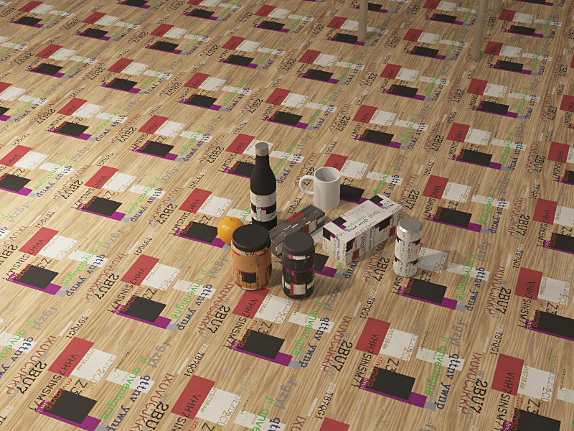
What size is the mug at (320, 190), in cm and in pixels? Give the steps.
Actual span ~ 10.0 cm
Edges: (320, 167), (320, 208)
Apparent span = 208 - 167 = 41 px
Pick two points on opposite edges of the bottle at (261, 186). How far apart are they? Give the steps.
Actual span ~ 5.7 cm
Edges: (250, 187), (275, 186)
Apparent span = sqrt((275 - 250)**2 + (187 - 186)**2) = 25 px
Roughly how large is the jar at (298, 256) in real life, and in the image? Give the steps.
Actual span ~ 14.7 cm
Edges: (298, 232), (298, 299)
Apparent span = 299 - 232 = 67 px
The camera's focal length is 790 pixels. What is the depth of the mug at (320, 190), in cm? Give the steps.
Depth = focal length * actual span / apparent span = 790 * 10.0 / 41 = 192.7 cm
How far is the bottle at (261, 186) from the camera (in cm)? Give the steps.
Depth = focal length * actual span / apparent span = 790 * 5.7 / 25 = 180.1 cm
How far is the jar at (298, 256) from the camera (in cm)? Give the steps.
Depth = focal length * actual span / apparent span = 790 * 14.7 / 67 = 173.3 cm
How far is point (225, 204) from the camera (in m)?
1.95
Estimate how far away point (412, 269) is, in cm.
172.3
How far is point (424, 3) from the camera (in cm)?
286.0
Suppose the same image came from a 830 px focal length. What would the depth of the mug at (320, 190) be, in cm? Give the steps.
Depth = focal length * actual span / apparent span = 830 * 10.0 / 41 = 202.4 cm
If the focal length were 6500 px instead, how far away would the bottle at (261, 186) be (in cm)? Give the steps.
Depth = focal length * actual span / apparent span = 6500 * 5.7 / 25 = 1482.0 cm
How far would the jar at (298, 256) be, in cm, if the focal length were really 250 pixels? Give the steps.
Depth = focal length * actual span / apparent span = 250 * 14.7 / 67 = 54.9 cm
